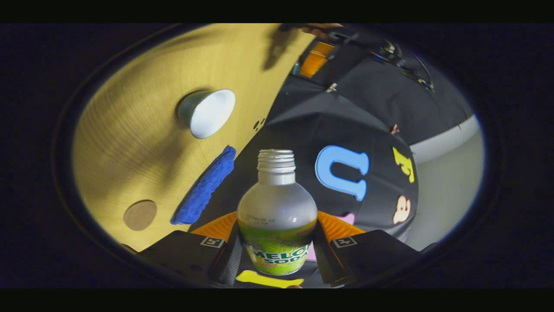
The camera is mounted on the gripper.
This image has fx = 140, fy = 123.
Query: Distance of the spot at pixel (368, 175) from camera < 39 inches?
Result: Yes
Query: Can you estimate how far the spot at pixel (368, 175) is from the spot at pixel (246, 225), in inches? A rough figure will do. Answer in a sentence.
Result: The 3D distance between the spot at pixel (246, 225) and the spot at pixel (368, 175) comes to 28 inches.
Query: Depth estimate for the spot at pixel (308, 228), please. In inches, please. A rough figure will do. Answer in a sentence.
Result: From where the picture was taken, the spot at pixel (308, 228) is about 4 inches away.
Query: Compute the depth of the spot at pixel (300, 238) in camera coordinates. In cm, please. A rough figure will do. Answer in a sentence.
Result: Measured from the camera, the spot at pixel (300, 238) is 9 centimeters away.
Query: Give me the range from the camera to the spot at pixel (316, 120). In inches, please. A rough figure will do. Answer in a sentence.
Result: The spot at pixel (316, 120) appears at a camera distance of 26 inches.
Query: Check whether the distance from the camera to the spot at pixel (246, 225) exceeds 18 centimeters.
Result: No
